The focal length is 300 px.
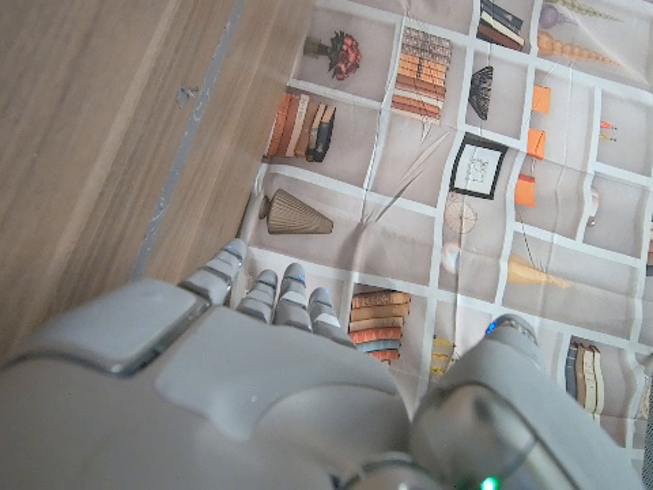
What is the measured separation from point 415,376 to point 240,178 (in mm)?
425

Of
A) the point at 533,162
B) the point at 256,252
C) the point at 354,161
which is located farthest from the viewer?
the point at 533,162

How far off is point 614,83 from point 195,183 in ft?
2.898

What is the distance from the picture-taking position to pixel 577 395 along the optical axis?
0.569m

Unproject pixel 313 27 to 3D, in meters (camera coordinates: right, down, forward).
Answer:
(-0.026, -0.394, 0.609)

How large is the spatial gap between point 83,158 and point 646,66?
104.4 centimetres

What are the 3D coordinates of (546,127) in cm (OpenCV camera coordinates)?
(45.6, -22.5, 63.6)

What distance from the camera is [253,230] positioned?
51.8cm

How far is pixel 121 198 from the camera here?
0.202 m

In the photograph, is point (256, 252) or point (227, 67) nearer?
point (227, 67)

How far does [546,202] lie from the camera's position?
613 millimetres

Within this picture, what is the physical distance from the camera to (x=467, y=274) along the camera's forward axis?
560 millimetres

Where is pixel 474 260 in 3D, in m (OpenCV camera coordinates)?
(0.278, 0.028, 0.568)

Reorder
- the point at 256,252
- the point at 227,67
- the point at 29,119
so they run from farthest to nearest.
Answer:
the point at 256,252
the point at 227,67
the point at 29,119

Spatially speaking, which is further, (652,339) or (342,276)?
(652,339)

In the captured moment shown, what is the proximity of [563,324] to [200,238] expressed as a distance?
2.202ft

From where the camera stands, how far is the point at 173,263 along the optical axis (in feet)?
0.998

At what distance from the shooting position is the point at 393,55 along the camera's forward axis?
2.031 ft

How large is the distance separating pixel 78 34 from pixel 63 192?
7.0 centimetres

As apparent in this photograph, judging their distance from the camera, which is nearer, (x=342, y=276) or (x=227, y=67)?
(x=227, y=67)

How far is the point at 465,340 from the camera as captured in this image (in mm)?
533

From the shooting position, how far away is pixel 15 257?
141mm

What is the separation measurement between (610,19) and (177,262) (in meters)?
0.996
